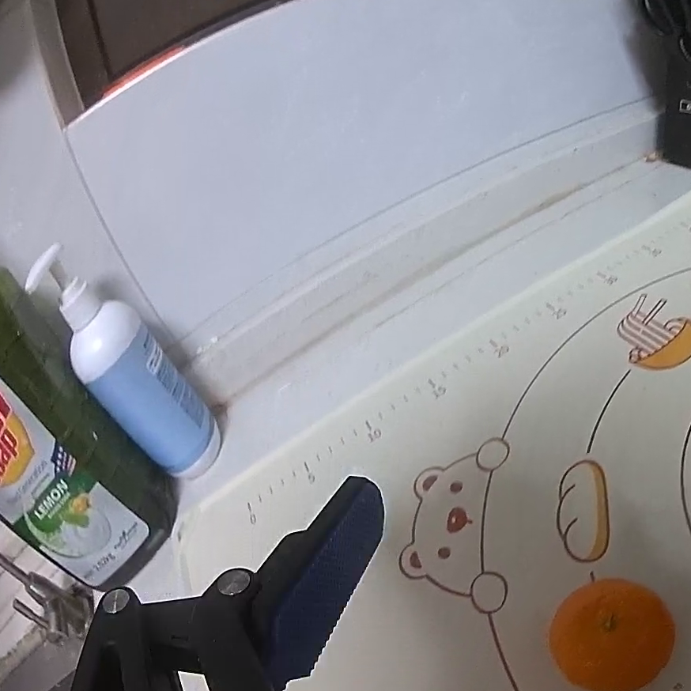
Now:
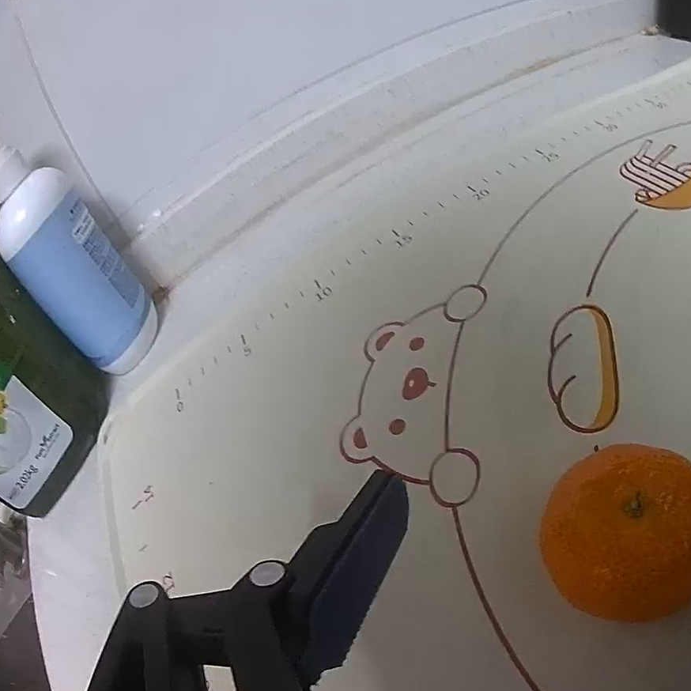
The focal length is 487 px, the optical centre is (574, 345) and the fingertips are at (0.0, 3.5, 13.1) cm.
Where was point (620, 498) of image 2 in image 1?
[601, 618]
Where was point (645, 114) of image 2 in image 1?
[642, 263]
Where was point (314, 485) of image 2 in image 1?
[380, 592]
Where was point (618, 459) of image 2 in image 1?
[602, 591]
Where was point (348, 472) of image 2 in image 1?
[407, 586]
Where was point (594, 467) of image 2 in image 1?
[585, 595]
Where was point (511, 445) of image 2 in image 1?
[530, 571]
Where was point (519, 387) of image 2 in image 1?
[535, 525]
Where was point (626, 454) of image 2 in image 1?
[607, 587]
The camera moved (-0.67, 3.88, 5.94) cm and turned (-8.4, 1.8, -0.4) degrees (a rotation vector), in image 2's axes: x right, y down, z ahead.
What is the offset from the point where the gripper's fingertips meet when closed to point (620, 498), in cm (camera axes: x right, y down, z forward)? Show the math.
In image 1: (601, 618)
Lens distortion: large, but it has little effect on this depth
Without the rotation = (601, 618) rotated by (8.4, -1.8, 0.4) degrees = (583, 531)
Shift in x = 583 - 620 = -37 px
Pixels from centre = 583 - 574 = 9 px
Depth = (focal length * move right - pixels from centre * move ahead) / shift = (487 * (-0.67) - 9 * 5.94) / (-37) = (-326.29 - 53.46) / (-37) = -379.75 / (-37) = 10.3 cm
Right of the camera ≈ 1.0 cm
Down from the camera ≈ 3.4 cm
Offset = (right, down, depth) - fingertips = (1.0, 3.4, 10.3) - (0.0, 3.5, 13.1) = (1.0, -0.1, -2.8) cm
Is that point where the fingertips would close? maybe
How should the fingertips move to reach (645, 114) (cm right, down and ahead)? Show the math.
In image 1: (642, 263)
Lens distortion: too large to triangulate
Estimated depth ≈ 29.7 cm
Right of the camera ≈ 4.8 cm
Down from the camera ≈ -15.4 cm
Offset = (right, down, depth) - fingertips = (4.8, -15.4, 29.7) - (0.0, 3.5, 13.1) = (4.8, -18.9, 16.6) cm
Is that point where the fingertips would close? no
